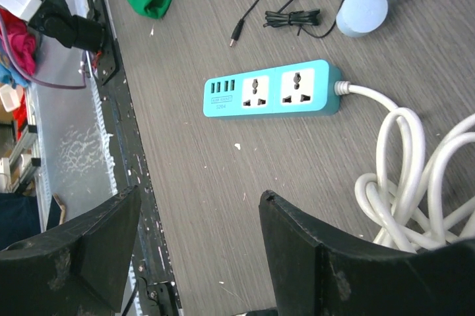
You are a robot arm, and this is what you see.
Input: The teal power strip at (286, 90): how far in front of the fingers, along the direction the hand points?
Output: The teal power strip at (286, 90): 15.9cm.
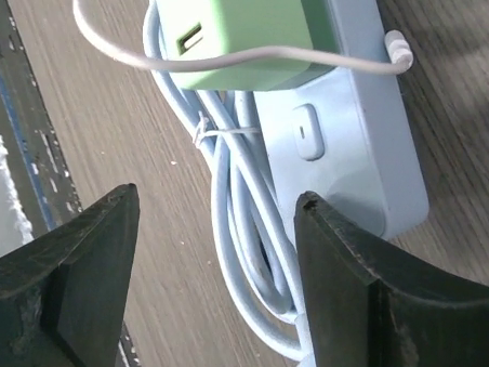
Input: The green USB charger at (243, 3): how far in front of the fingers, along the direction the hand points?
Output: The green USB charger at (243, 3): 2.3cm.
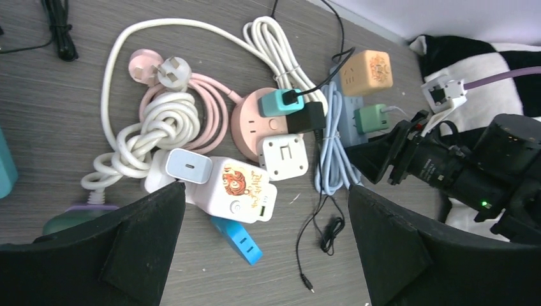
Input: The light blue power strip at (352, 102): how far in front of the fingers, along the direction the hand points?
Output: The light blue power strip at (352, 102): 27.7cm.
